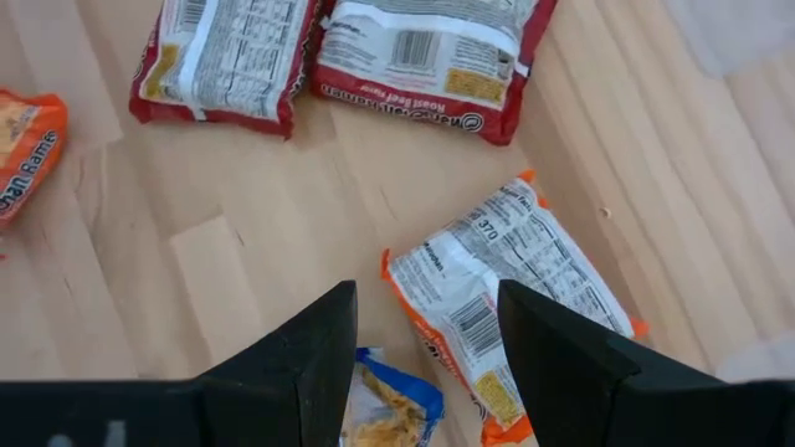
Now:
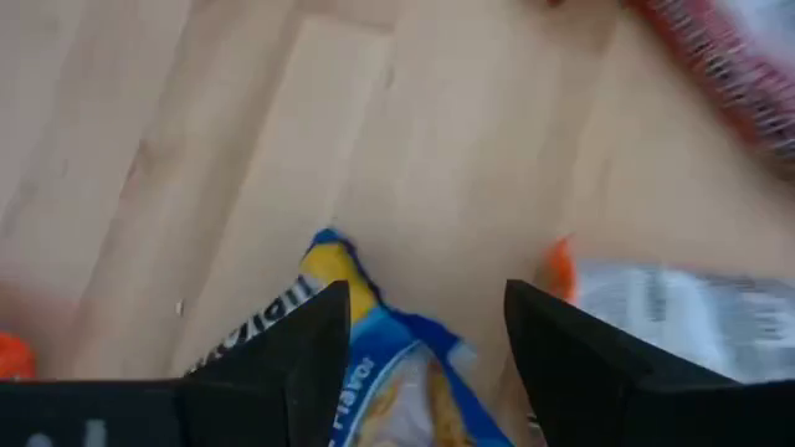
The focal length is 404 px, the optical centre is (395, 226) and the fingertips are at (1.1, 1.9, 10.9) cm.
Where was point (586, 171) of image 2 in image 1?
[373, 205]
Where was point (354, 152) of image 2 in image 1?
[253, 290]
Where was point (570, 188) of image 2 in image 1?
[371, 220]
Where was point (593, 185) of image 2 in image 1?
[381, 209]
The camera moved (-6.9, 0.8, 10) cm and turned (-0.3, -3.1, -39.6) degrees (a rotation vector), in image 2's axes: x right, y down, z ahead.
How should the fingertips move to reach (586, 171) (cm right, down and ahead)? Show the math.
In image 1: (373, 205)
Lens distortion: small
Without the rotation = (373, 205) rotated by (0.3, 3.1, 39.6) degrees = (412, 201)
Disparity in x = 412 − 586 = -174 px
Pixels from centre = 412 − 395 = 17 px
Depth = (focal length × move right − pixels from centre × move ahead) ÷ disparity = (404 × (-6.9) − 17 × 10) ÷ (-174) = (-2787.6 − 170) ÷ (-174) = -2957.6 ÷ (-174) = 17.0 cm
Right of the camera = (x − centre x) × depth ÷ focal length = (586 − 395) × 17.0 ÷ 404 = 8.0 cm
Down from the camera = (y − centre y) × depth ÷ focal length = (171 − 226) × 17.0 ÷ 404 = -2.3 cm
Offset = (right, down, depth) − fingertips = (8.0, -2.3, 17.0) − (1.1, 1.9, 10.9) = (6.9, -4.2, 6.1) cm
If I closed now, would that point be between the fingertips? no
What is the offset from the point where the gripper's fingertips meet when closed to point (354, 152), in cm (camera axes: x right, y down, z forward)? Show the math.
In image 1: (253, 290)
Lens distortion: small
Without the rotation = (253, 290) rotated by (0.3, 3.1, 39.6) degrees = (268, 191)
Disparity in x = 268 − 354 = -86 px
Pixels from centre = 268 − 395 = -127 px
Depth = (focal length × move right − pixels from centre × move ahead) ÷ disparity = (404 × (-6.9) − (-127) × 10) ÷ (-86) = (-2787.6 − (-1270)) ÷ (-86) = -1517.6 ÷ (-86) = 17.6 cm
Right of the camera = (x − centre x) × depth ÷ focal length = (354 − 395) × 17.6 ÷ 404 = -1.8 cm
Down from the camera = (y − centre y) × depth ÷ focal length = (152 − 226) × 17.6 ÷ 404 = -3.2 cm
Offset = (right, down, depth) − fingertips = (-1.8, -3.2, 17.6) − (1.1, 1.9, 10.9) = (-2.9, -5.1, 6.7) cm
If I closed now, would that point be between the fingertips? no
